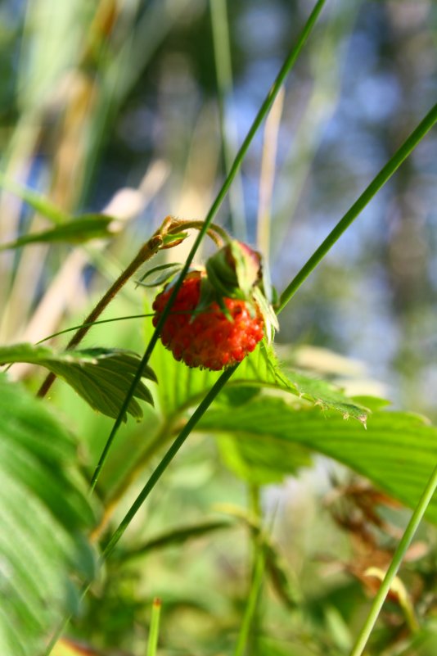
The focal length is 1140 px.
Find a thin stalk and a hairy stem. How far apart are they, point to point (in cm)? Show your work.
Thin stalk: at (167, 460), depth ≈ 12.0 cm
Hairy stem: at (106, 300), depth ≈ 12.4 cm
Offset across the image ≈ 1.8 cm
Depth offset = 12.4 - 12.0 = 0.4 cm
Straight-line distance = √(offset across the image² + depth offset²) = √(1.8² + 0.4²) = 1.8 cm
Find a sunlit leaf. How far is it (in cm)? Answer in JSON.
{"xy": [248, 377], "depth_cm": 14.3}
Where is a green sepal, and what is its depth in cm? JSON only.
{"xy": [234, 270], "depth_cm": 11.6}
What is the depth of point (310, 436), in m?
0.17
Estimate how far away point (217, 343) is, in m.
0.12
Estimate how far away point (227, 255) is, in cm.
11.6
